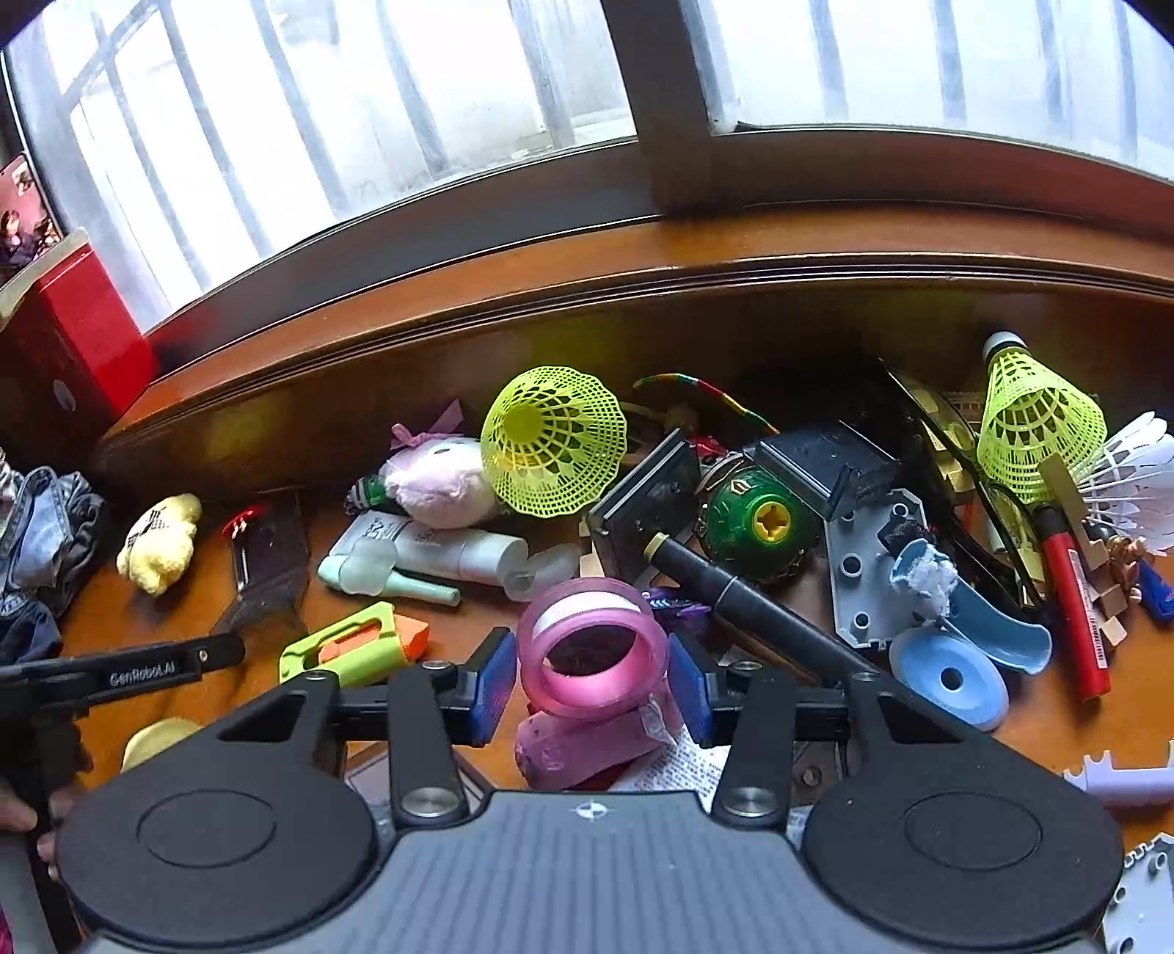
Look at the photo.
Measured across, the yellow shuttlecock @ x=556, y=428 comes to 6.1 cm.
